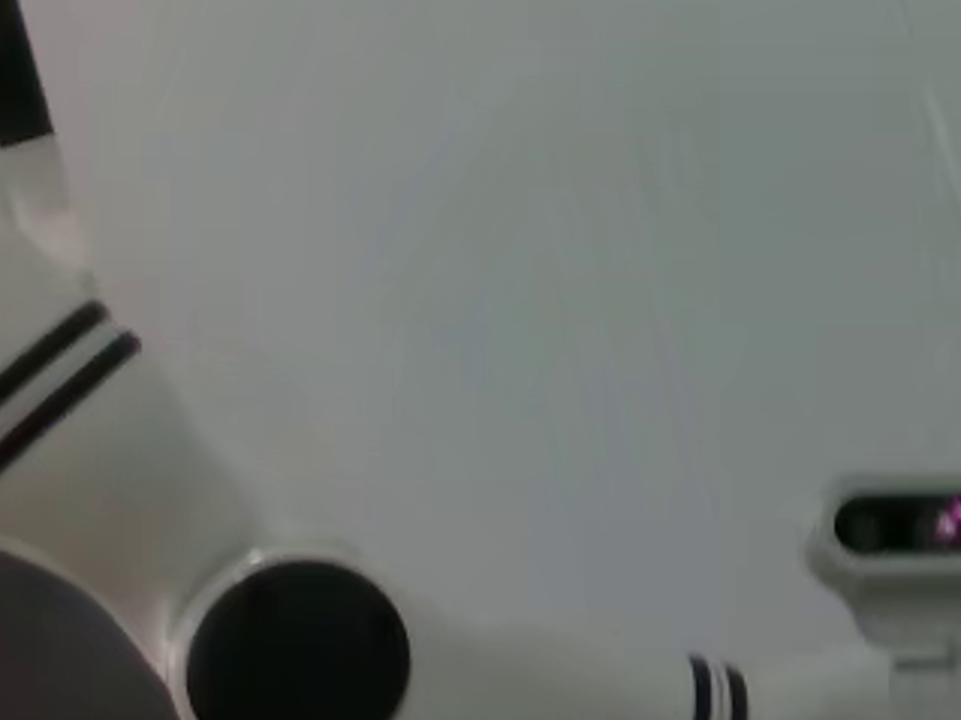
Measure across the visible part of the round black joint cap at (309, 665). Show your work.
Physical size: about 5.9 cm
Edge pixels: (188, 665), (408, 665)
Size in pixels = 408 - 188 = 220 px
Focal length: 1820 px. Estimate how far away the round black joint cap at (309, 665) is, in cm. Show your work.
Depth = focal length * physical size / size in pixels = 1820 * 5.9 / 220 = 48.8 cm
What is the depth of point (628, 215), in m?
0.917
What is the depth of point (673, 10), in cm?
92.7
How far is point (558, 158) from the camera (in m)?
0.920
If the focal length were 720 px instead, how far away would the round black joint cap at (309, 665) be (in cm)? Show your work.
Depth = focal length * physical size / size in pixels = 720 * 5.9 / 220 = 19.3 cm
